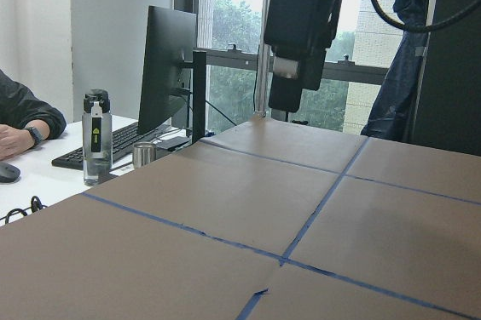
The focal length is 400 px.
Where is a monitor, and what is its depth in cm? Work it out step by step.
Position in the image: (170, 35)
Edge pixels: (163, 122), (173, 10)
Apparent span = sqrt((173 - 163)**2 + (122 - 10)**2) = 112 px
True span ~ 31.8 cm
Distance = focal length * true span / apparent span = 400 * 31.8 / 112 = 113.6 cm
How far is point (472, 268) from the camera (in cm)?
58.3
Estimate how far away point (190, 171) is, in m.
0.875
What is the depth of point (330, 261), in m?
0.574
